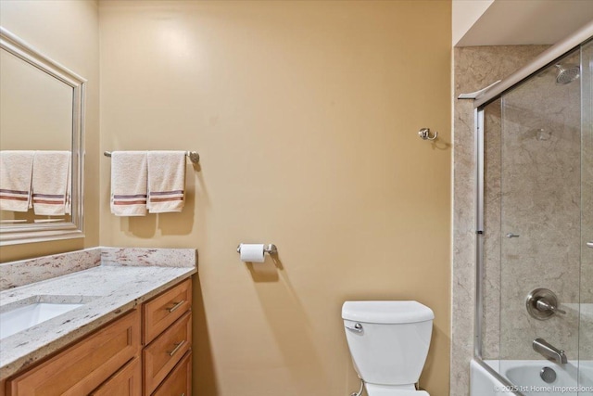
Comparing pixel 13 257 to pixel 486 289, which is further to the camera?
pixel 486 289

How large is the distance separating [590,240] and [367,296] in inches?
40.3

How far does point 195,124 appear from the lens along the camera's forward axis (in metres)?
1.52

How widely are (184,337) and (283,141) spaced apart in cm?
117

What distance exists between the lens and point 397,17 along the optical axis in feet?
4.90

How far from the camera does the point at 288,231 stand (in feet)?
4.93

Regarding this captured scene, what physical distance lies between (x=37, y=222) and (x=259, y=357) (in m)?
1.28

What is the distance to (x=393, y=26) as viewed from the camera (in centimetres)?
149

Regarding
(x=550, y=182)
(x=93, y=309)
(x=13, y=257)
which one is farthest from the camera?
(x=550, y=182)

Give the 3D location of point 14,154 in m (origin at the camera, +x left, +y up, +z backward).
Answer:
(1.17, 0.18, -1.10)

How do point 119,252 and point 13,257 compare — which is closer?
point 13,257

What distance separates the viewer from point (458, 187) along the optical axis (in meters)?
1.47

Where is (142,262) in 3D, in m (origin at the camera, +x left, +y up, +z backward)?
(0.87, -0.37, -1.50)

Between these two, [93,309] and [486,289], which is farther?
[486,289]

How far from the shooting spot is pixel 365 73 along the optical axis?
150 cm

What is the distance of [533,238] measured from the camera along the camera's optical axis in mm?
1398

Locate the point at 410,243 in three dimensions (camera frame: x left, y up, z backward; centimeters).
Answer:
(-64, -25, -149)

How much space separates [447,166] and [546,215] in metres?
0.54

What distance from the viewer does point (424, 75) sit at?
1.49 metres

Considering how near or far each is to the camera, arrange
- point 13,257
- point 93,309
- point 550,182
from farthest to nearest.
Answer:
1. point 550,182
2. point 13,257
3. point 93,309

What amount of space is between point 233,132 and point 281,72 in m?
0.43

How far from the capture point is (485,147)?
1.45 meters

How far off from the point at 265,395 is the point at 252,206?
3.47 feet
